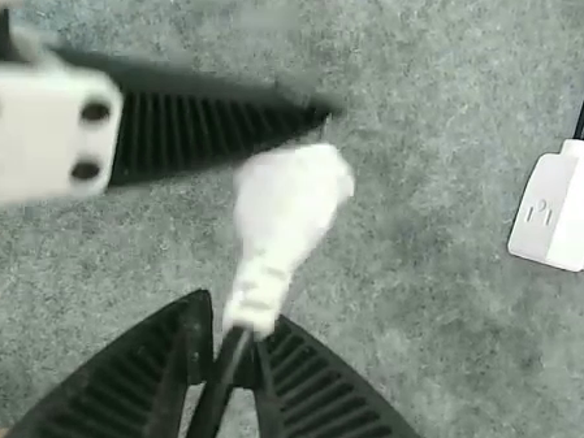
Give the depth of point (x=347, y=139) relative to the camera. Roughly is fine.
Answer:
26 cm from the camera.
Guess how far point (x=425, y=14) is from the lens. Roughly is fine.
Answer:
Maybe 26 cm.
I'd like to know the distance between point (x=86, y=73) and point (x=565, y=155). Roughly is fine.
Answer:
It comes to 23 cm.
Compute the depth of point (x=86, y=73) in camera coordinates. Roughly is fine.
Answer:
10 cm or so.
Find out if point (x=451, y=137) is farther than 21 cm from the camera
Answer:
Yes
